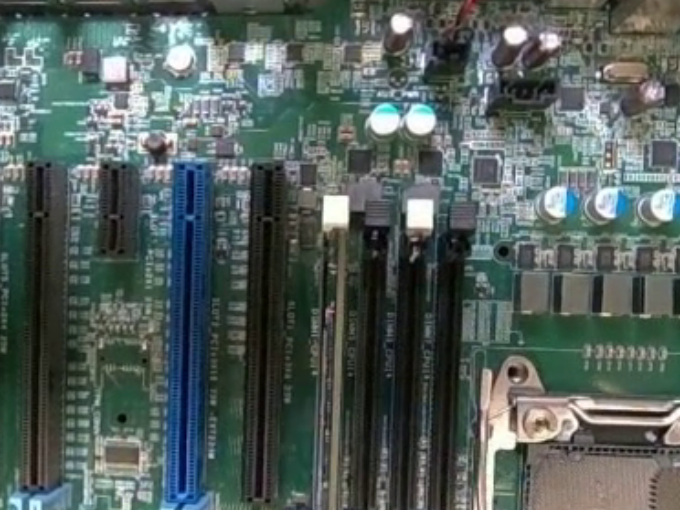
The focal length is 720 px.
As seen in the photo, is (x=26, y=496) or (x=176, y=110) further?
(x=176, y=110)

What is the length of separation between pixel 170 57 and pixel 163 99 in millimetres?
11

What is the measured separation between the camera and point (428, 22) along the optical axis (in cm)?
20.3

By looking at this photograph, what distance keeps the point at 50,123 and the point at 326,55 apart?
0.079m

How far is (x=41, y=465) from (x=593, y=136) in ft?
0.562

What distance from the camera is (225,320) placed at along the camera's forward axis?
0.195 metres

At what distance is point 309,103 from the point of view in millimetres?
201

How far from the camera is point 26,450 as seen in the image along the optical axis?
0.602 ft

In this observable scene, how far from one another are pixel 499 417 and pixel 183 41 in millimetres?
134

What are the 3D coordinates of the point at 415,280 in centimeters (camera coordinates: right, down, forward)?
(2.0, 0.7, 19.3)

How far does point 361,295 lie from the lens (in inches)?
7.59

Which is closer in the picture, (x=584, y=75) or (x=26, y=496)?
(x=26, y=496)

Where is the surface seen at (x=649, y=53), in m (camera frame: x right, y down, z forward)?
(0.081, -0.052, 0.204)

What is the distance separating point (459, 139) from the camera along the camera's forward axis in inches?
7.92

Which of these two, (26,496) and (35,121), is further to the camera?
(35,121)

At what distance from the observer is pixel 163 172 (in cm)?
19.9

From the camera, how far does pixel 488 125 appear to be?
20.2 centimetres

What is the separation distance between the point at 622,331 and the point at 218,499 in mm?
118

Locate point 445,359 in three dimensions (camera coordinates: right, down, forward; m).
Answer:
(0.028, 0.028, 0.192)

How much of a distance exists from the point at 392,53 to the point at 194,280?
0.081 meters

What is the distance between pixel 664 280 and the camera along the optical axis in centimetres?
19.3
